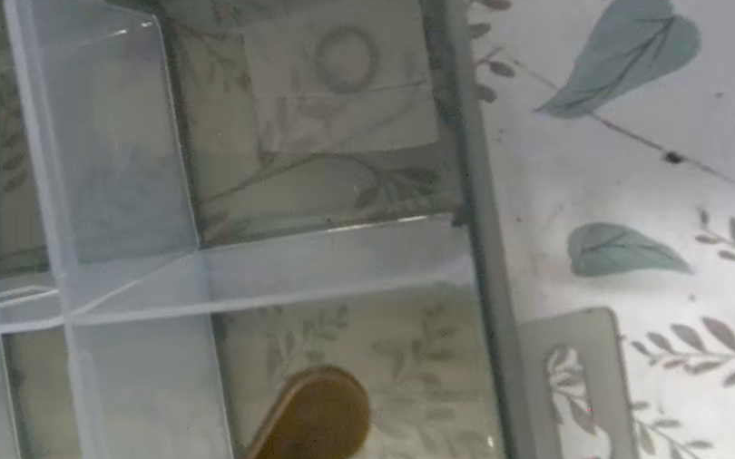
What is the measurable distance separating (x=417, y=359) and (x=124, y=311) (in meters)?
0.07

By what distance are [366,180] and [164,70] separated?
0.189 feet

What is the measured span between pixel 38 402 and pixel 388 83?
0.456 ft

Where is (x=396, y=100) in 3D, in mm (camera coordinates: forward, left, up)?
(146, -5, 29)

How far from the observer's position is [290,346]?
16.1cm

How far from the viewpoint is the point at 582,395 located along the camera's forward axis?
151 mm

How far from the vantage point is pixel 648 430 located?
15.0 centimetres

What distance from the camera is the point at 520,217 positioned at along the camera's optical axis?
14.7cm

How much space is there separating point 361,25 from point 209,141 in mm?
48

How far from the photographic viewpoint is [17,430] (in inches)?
7.18

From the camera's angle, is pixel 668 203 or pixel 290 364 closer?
pixel 668 203

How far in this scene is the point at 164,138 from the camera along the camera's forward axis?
0.14 m

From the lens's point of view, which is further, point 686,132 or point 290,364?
point 290,364

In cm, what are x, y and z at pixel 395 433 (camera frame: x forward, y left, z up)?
(15.9, -0.5, -4.6)

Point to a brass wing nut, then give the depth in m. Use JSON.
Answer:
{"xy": [310, 422], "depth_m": 0.105}

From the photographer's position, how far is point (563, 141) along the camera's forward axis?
143 mm

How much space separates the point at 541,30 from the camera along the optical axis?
0.14 meters
